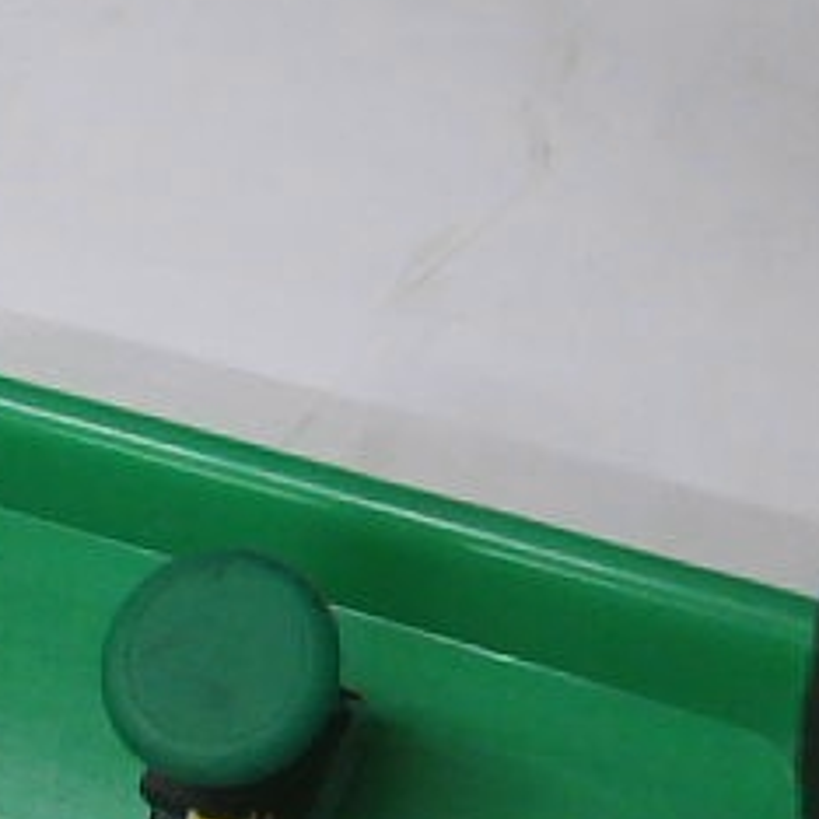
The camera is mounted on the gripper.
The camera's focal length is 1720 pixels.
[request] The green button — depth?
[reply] roughly 27.1 cm
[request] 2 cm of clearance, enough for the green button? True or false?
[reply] false
